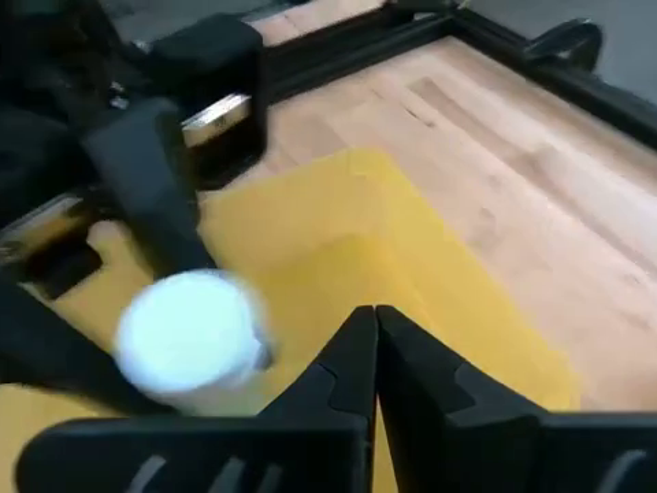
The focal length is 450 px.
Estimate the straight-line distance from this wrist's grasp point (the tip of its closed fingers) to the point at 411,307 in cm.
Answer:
17.3

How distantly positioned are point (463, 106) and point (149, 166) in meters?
0.348

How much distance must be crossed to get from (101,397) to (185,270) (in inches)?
1.39

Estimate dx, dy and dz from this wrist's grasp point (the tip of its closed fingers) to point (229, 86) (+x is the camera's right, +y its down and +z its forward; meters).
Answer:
(-0.045, -0.071, 0.037)

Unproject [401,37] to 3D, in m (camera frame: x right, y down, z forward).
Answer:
(0.077, -0.219, 0.466)

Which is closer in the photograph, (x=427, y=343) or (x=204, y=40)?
(x=427, y=343)

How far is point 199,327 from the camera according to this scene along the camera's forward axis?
0.097 meters

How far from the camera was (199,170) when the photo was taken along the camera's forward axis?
0.511 ft

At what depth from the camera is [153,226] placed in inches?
4.37

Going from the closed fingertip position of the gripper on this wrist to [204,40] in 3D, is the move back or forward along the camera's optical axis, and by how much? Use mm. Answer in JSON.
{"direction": "forward", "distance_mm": 34}

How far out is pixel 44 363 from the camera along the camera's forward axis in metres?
0.103

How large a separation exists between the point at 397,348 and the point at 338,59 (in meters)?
0.425

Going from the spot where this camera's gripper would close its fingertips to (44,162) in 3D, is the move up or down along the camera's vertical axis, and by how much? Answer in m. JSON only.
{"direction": "up", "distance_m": 0.040}

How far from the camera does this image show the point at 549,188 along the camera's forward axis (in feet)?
1.071

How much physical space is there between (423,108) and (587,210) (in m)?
0.168

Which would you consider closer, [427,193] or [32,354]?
[32,354]

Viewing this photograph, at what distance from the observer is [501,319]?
0.263 m

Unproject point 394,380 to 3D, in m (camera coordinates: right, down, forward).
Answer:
(0.012, 0.024, 0.081)

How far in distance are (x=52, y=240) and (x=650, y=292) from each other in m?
0.307

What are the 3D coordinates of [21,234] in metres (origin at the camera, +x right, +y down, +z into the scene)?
(-0.079, -0.003, 0.116)

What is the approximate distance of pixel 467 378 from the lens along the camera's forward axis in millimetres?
68

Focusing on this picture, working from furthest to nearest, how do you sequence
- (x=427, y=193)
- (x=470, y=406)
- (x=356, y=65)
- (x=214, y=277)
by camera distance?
(x=356, y=65)
(x=427, y=193)
(x=214, y=277)
(x=470, y=406)

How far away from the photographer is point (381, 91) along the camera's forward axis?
0.432m

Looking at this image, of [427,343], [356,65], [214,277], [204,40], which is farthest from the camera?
[356,65]

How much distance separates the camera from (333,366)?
7.3 centimetres

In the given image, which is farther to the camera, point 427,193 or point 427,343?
point 427,193
